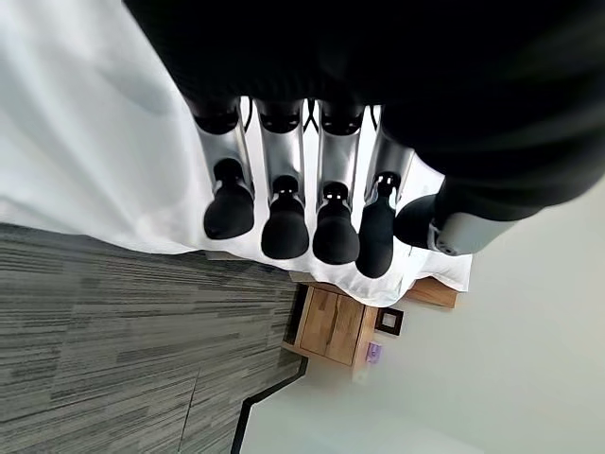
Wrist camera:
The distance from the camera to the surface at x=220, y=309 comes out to 1105 mm.
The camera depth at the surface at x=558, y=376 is 1426 mm.
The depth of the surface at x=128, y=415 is 848 mm.
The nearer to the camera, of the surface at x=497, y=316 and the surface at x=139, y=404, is the surface at x=139, y=404.
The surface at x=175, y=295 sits 910 mm from the camera.
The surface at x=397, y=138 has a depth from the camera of 70 mm.
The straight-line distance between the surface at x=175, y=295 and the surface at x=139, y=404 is 328 mm.
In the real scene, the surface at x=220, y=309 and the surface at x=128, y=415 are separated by 401 mm, point to point.
